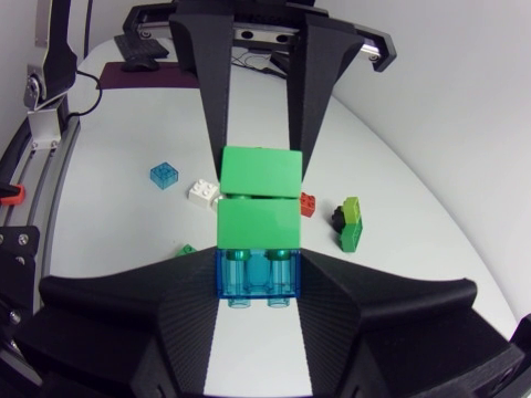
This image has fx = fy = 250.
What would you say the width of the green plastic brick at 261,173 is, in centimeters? 1.8cm
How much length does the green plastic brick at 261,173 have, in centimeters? 3.0cm
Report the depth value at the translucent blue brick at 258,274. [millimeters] 92mm
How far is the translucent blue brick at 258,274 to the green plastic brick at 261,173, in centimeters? 3.9cm
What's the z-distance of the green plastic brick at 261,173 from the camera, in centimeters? 9.5cm
